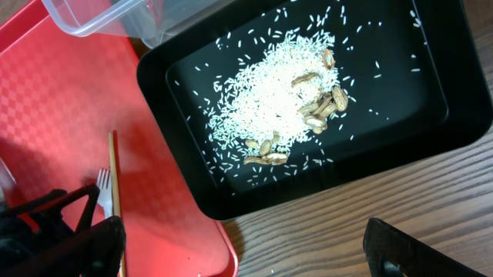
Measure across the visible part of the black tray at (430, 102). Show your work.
Real span ≈ 27.2 cm
Edge pixels: (162, 132), (470, 35)
Span in the image = √((470 - 162)² + (132 - 35)²) = 323 px
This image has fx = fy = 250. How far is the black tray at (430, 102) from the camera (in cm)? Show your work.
Distance from the camera = focal length × real span / span in the image = 250 × 27.2 / 323 = 21.1 cm
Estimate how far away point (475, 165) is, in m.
0.24
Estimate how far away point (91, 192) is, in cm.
29.3
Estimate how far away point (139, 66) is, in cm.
23.9
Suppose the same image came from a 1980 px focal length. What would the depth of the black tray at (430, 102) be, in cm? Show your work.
Distance from the camera = focal length × real span / span in the image = 1980 × 27.2 / 323 = 166.7 cm
